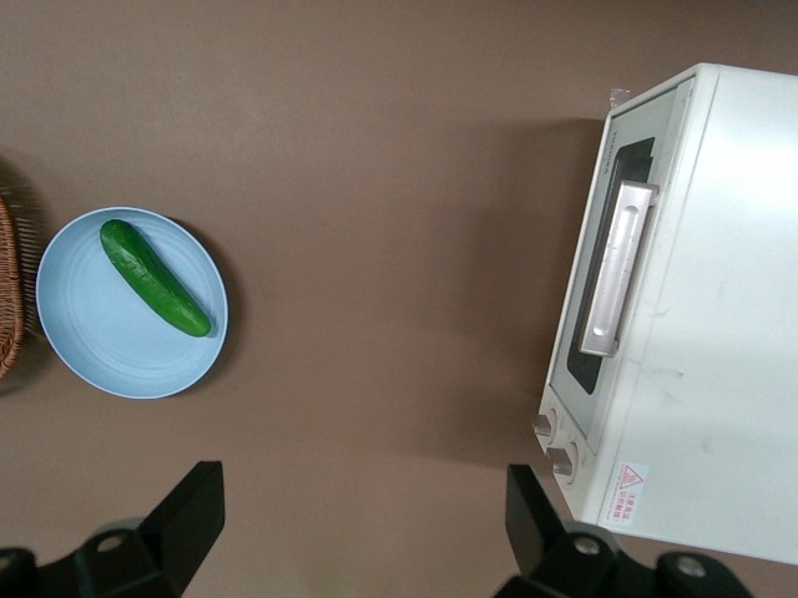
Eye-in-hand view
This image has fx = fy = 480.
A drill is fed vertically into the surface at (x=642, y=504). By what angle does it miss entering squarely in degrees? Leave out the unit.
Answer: 0
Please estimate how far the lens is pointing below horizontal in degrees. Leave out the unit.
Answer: 80
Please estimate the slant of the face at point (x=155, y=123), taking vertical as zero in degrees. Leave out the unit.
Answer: 90
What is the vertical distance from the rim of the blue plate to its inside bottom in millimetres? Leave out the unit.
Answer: 16
